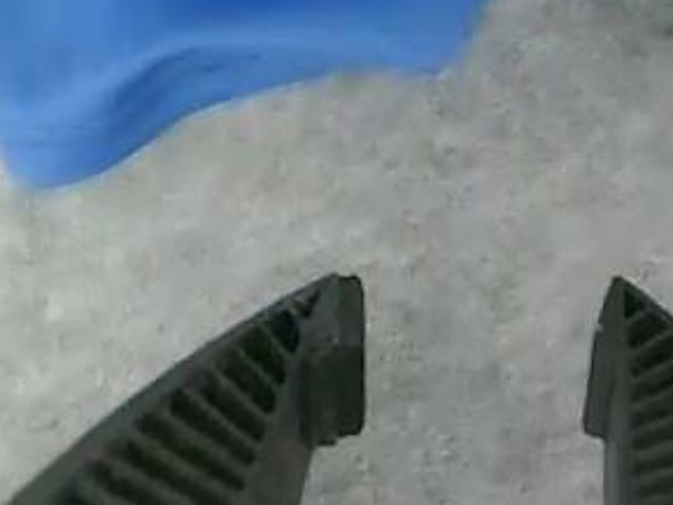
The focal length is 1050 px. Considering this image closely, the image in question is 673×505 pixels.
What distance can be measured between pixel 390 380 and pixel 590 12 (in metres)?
0.103

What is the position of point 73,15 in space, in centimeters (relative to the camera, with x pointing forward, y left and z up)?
(23.0, 5.7, 5.2)

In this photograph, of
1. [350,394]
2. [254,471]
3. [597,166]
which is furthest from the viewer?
[597,166]

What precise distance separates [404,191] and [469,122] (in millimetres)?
23

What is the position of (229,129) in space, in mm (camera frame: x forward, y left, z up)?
(251, 25, 29)

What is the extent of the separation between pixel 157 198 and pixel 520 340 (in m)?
0.095

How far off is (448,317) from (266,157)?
0.196ft

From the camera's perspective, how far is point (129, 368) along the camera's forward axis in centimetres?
26.5

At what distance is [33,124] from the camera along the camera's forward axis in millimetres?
233

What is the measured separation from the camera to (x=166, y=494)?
9.7cm

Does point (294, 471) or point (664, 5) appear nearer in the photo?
point (294, 471)

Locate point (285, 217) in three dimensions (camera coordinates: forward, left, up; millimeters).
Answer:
(256, 12, 8)

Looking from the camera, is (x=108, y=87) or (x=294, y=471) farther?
(x=108, y=87)

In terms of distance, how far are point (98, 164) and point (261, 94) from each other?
4.0 centimetres

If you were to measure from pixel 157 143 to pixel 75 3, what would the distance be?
38 millimetres

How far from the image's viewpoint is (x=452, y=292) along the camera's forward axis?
10.21 inches

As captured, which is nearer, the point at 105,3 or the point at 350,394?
the point at 350,394

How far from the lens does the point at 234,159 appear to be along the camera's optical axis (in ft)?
0.829

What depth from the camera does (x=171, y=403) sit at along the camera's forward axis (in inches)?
4.34

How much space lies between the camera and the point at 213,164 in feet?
0.830

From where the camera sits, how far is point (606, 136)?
24.9 centimetres

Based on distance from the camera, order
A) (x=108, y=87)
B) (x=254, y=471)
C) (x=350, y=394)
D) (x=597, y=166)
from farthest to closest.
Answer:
(x=597, y=166) > (x=108, y=87) > (x=350, y=394) > (x=254, y=471)

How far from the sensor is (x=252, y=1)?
0.226 m
